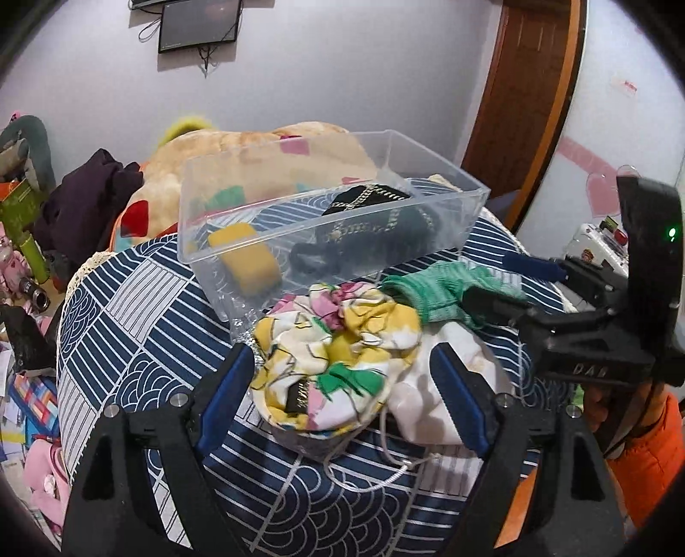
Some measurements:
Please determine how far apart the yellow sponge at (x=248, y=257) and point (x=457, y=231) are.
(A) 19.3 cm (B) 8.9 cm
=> (A) 19.3 cm
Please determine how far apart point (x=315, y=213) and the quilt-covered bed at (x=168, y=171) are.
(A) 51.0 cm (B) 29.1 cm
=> (A) 51.0 cm
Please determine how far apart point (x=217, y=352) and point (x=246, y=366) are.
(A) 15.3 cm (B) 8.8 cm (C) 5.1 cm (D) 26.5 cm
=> (B) 8.8 cm
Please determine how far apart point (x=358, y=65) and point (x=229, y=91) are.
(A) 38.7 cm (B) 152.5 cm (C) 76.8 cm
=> (C) 76.8 cm
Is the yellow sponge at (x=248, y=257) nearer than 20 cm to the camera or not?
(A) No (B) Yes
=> (B) Yes
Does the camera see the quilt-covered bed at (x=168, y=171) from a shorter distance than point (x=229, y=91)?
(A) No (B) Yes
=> (B) Yes
